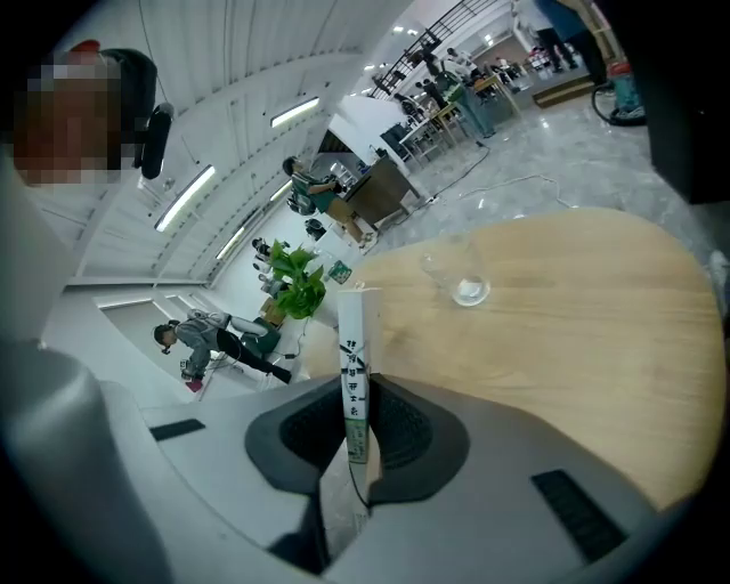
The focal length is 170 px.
Input: Need depth of the book at pixel 356,366 from the camera.
1. 1.1 cm
2. 4.1 cm
3. 7.7 cm
4. 2.1 cm
Output: 3
Input: Which of the spot at pixel 436,301 and the spot at pixel 280,147 is at the greater distance from the camera?
1. the spot at pixel 280,147
2. the spot at pixel 436,301
Output: 1
Input: For this image, determine the depth of the spot at pixel 512,346.
1. 68.4 cm
2. 33.6 cm
3. 139.2 cm
4. 16.5 cm
Output: 4
Input: How far from the camera would you say the spot at pixel 464,343 is?
1. 44.4 cm
2. 10.7 cm
3. 90.3 cm
4. 21.9 cm
Output: 4
Input: what is the distance from camera to the spot at pixel 280,209 minus the distance to the spot at pixel 503,232
1. 745.0 cm
2. 470.2 cm
Output: 2
Input: how far apart the book at pixel 356,366 and the spot at pixel 503,232
1. 20.6 cm
2. 36.0 cm
Output: 2
Input: Estimate depth: the spot at pixel 295,315.
1. 97.7 cm
2. 51.3 cm
Output: 2
